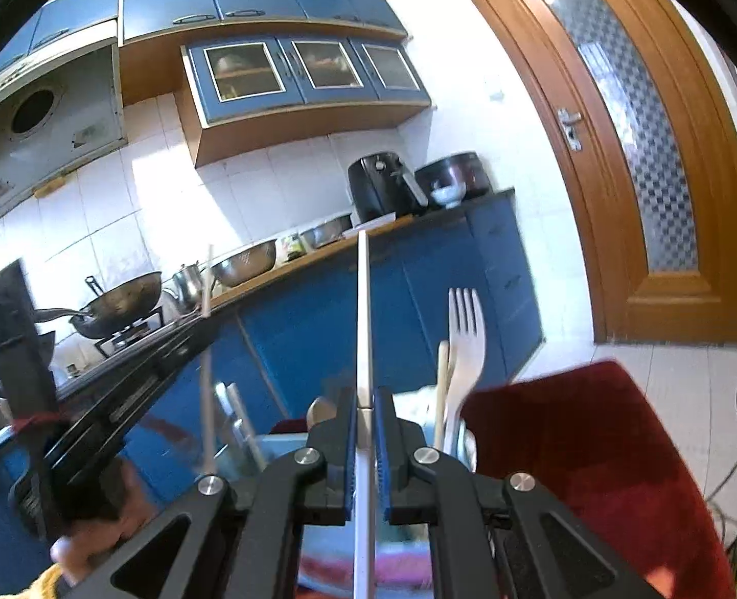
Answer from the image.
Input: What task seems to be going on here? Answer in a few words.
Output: Handling sticks and utensils in a holder
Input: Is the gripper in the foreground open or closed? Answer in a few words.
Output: Closed, or nearly closed, around a thin stick
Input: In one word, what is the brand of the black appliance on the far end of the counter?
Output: Unknown
Input: What's the camera depth reading for the white plastic fork located at (466, 335)? (Unit: centimeters)
Output: Roughly 15.5 cm.
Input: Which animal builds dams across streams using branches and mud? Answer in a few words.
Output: The beaver
Input: What distance is there between the point at (231, 134) and the white plastic fork located at (466, 335)? (Unit: centimeters)
Output: Roughly 109.6 cm.
